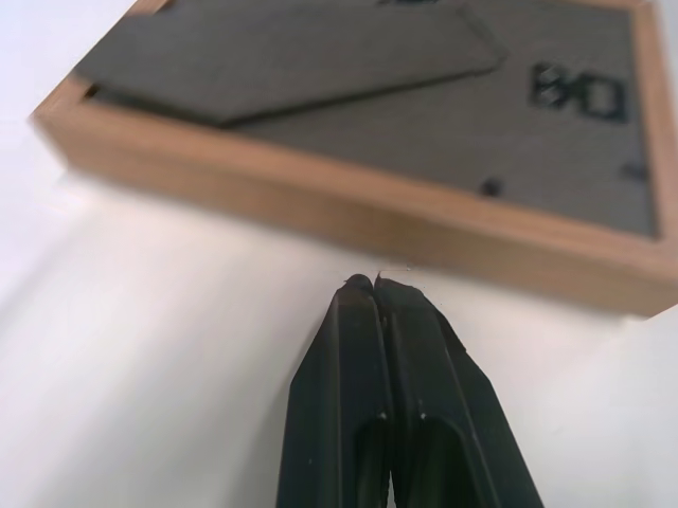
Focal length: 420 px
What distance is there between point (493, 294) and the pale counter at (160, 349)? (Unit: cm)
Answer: ~8.4 centimetres
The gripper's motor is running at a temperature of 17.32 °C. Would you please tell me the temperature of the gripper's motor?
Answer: The gripper's motor is at 17.32 °C.
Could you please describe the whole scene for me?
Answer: A closed black gripper points toward a shallow wooden frame resting on a pale, whitish surface. Inside the frame are flat dark grey panels, one of which sits at an angle and seems to be raised, and there are some black markings on the right side. The picture is somewhat blurry, especially toward the top.
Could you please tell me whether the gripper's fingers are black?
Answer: Yes, the gripper's fingers are black.
